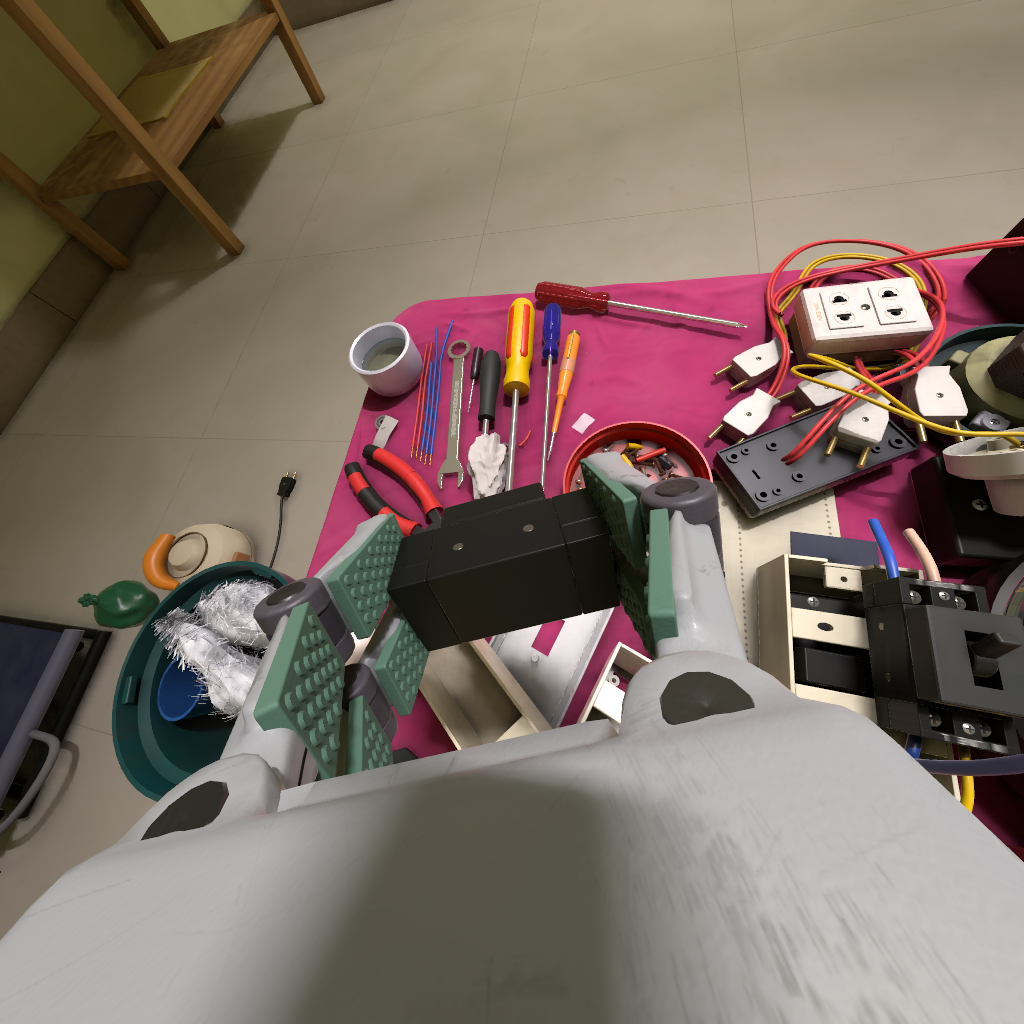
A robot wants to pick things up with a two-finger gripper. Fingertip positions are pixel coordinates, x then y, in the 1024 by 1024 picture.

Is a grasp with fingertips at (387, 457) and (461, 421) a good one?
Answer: No

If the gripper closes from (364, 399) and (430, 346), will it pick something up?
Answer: Yes

